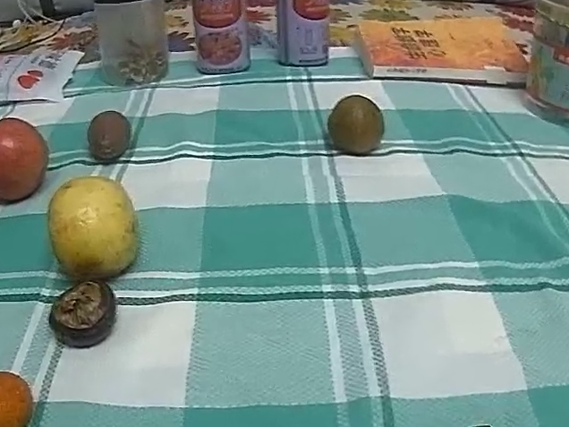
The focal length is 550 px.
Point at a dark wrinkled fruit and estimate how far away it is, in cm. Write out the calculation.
Pixel: (80, 316)
Edges: (54, 333), (116, 296)
Span in pixels = sqrt((116 - 54)^2 + (333 - 296)^2) = 72 px
True span ≈ 4.0 cm
Distance = focal length * true span / span in pixels = 550 * 4.0 / 72 = 30.6 cm
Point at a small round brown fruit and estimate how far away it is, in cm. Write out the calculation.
Pixel: (354, 125)
Edges: (327, 125), (383, 125)
Span in pixels = 383 - 327 = 56 px
True span ≈ 4.6 cm
Distance = focal length * true span / span in pixels = 550 * 4.6 / 56 = 45.2 cm
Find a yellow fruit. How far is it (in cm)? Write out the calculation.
Pixel: (91, 210)
Edges: (48, 231), (136, 224)
Span in pixels = sqrt((136 - 48)^2 + (231 - 224)^2) = 88 px
True span ≈ 5.2 cm
Distance = focal length * true span / span in pixels = 550 * 5.2 / 88 = 32.5 cm
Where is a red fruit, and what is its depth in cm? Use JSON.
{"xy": [12, 157], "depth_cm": 40.4}
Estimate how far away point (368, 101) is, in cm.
42.7
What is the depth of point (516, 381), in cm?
25.2
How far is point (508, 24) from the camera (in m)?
1.049
